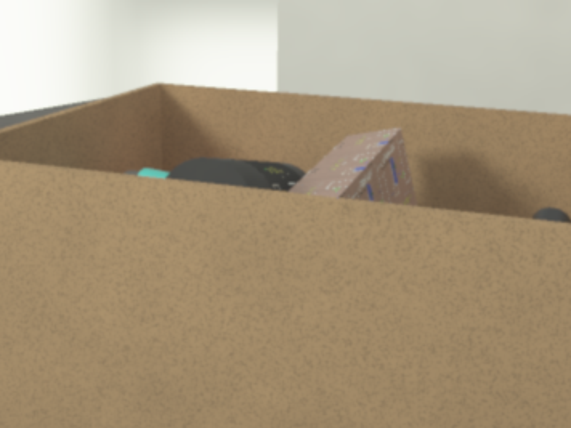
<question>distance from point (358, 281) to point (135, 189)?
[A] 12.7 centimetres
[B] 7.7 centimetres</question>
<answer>[A] 12.7 centimetres</answer>
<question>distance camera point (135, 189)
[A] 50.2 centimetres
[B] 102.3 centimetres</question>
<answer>[A] 50.2 centimetres</answer>
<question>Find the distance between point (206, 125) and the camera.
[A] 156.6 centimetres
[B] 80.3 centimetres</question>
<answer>[B] 80.3 centimetres</answer>
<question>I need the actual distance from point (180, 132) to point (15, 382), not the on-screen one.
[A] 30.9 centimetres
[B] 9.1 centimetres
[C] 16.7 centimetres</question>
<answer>[A] 30.9 centimetres</answer>
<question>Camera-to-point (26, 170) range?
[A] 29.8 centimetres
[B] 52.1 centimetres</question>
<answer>[B] 52.1 centimetres</answer>
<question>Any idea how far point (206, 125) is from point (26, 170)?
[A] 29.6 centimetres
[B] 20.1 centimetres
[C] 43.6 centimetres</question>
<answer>[A] 29.6 centimetres</answer>
